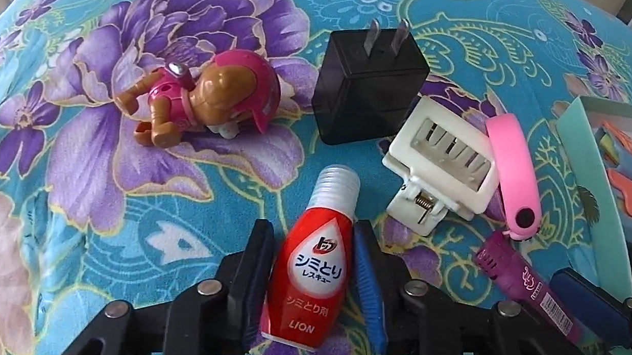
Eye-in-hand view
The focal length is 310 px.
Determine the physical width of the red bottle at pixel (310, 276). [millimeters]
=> 26 millimeters.
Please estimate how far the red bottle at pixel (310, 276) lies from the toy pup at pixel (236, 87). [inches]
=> 3.1 inches.
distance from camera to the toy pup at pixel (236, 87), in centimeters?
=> 12.4 centimeters.
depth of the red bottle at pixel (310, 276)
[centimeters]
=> 10.0 centimeters.
